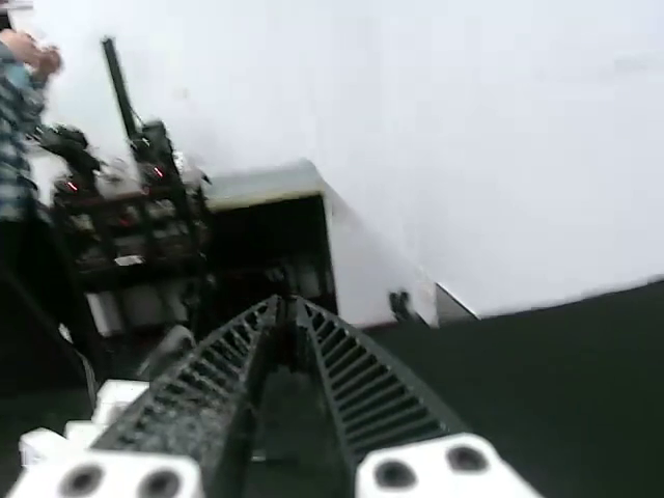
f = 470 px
Is the white wall at (467, 123) or is the point at (333, 57) the farther one from the camera?
[A] the white wall at (467, 123)
[B] the point at (333, 57)
[B] the point at (333, 57)
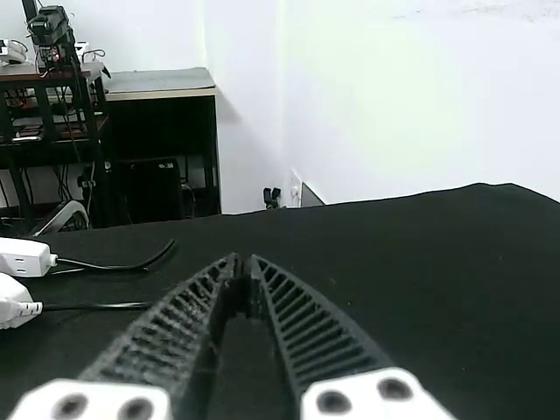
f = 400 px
Is the point at (64, 17) or is the power strip at (19, 257) the farther one from the camera?
[A] the power strip at (19, 257)
[B] the point at (64, 17)
[B] the point at (64, 17)
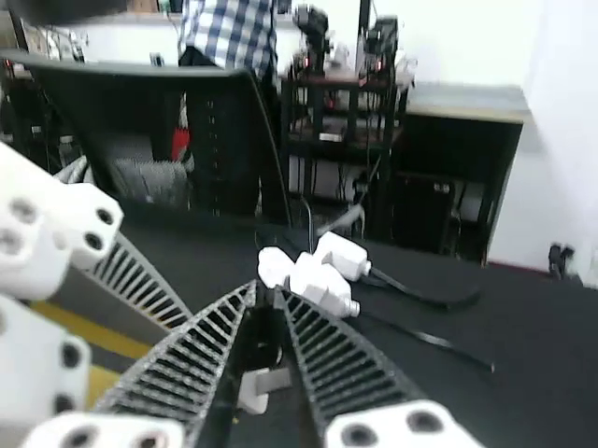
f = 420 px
Is the point at (440, 54) or is the point at (155, 155) the farther one from the camera?
[A] the point at (440, 54)
[B] the point at (155, 155)
[A] the point at (440, 54)
